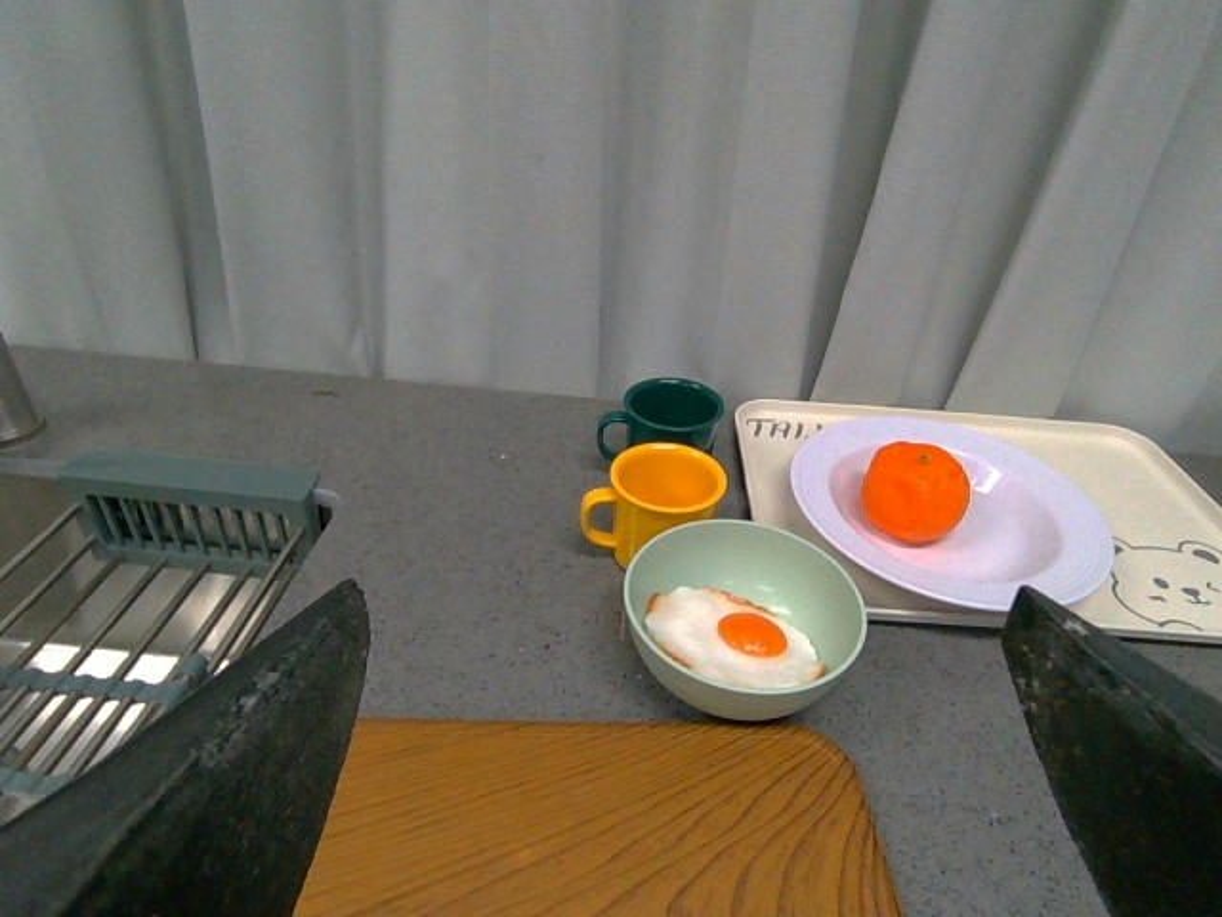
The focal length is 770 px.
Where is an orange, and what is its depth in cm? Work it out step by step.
Pixel: (913, 488)
Edges: (868, 468), (963, 516)
Apparent size = √((963 - 868)² + (516 - 468)²) = 106 px
Physical size ≈ 7.2 cm
Distance from the camera = focal length · physical size / apparent size = 770 · 7.2 / 106 = 52.3 cm
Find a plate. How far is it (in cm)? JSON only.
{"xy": [1033, 530], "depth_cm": 57.6}
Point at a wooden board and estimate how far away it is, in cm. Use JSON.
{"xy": [455, 816], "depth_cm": 35.1}
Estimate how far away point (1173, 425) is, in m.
0.688
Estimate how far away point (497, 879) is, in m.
0.327
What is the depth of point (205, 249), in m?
0.697
